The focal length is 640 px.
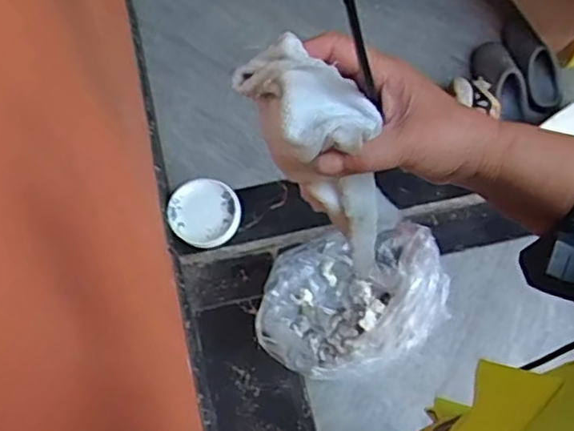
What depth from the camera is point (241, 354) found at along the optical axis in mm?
1496

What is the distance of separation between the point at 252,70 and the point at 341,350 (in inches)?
45.47

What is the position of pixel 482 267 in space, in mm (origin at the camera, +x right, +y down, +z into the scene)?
(464, 123, 1525)

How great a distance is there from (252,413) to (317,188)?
3.816ft

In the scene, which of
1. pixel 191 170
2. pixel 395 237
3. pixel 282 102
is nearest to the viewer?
pixel 282 102

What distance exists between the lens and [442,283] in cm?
139.9

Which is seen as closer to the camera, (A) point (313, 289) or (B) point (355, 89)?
(B) point (355, 89)

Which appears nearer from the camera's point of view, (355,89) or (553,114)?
(355,89)

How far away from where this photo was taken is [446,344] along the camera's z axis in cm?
145.8

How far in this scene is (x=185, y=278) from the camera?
1.523 metres

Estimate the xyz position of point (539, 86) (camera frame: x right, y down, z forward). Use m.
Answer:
(0.617, -0.316, 1.573)

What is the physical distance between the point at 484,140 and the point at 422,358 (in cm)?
117.5

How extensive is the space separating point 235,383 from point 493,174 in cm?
119.2

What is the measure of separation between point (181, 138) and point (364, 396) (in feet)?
2.548

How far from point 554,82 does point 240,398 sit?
1.072 metres

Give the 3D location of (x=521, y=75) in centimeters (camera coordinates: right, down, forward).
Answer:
(57.1, -34.0, 156.4)

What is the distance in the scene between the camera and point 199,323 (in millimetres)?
1515

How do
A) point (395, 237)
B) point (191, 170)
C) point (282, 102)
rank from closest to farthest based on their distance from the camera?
point (282, 102), point (395, 237), point (191, 170)

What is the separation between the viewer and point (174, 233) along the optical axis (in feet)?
4.864

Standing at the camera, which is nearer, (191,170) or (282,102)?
(282,102)

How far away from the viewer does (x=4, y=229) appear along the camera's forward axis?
1.716 feet

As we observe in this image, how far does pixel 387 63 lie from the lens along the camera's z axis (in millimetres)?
370

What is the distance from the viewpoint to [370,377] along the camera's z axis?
4.698 feet
